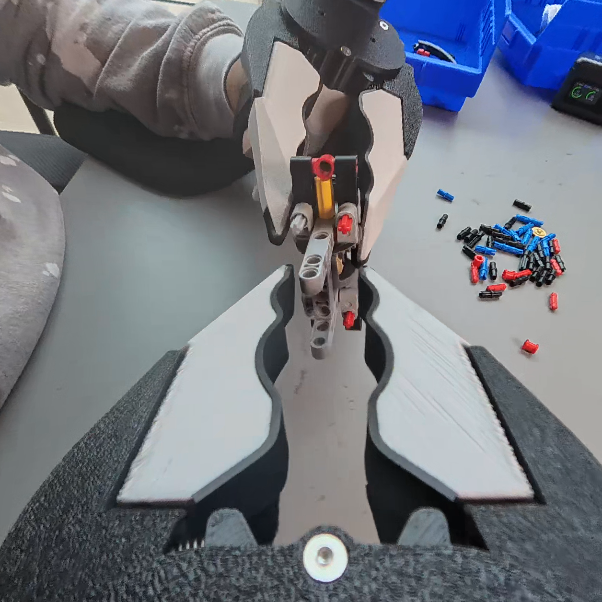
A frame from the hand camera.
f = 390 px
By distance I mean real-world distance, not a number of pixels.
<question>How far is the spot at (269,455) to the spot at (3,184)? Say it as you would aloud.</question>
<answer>Three hundred four millimetres.</answer>
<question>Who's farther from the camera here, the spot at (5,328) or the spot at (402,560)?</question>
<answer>The spot at (5,328).</answer>
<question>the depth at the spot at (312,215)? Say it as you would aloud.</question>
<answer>One hundred fifty-three millimetres.</answer>
